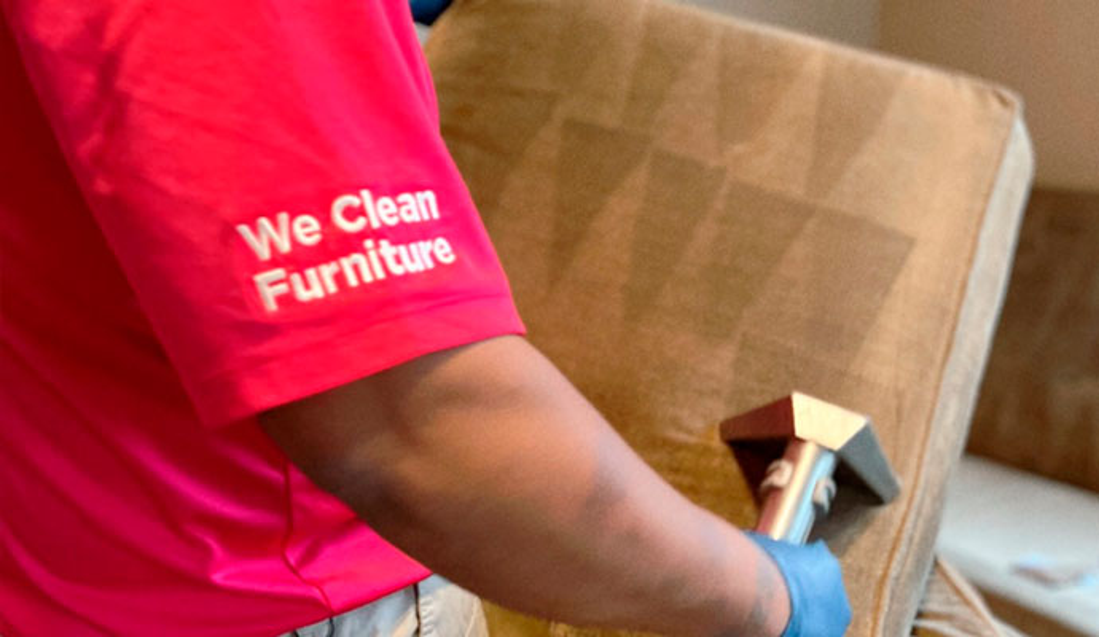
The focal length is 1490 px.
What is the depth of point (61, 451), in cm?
63.6
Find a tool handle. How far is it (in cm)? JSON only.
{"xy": [797, 491], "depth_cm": 86.7}
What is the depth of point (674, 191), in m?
1.001
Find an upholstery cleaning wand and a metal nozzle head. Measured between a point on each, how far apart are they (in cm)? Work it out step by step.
Upholstery cleaning wand: pixel (806, 461), depth ~ 87.4 cm
Metal nozzle head: pixel (817, 432), depth ~ 87.0 cm
Offset across the image ~ 1.8 cm
Depth offset = 87.4 - 87.0 = 0.4 cm
Total distance = sqrt(offset across the image**2 + depth offset**2) = sqrt(1.8**2 + 0.4**2) = 1.8 cm
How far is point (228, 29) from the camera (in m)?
0.523
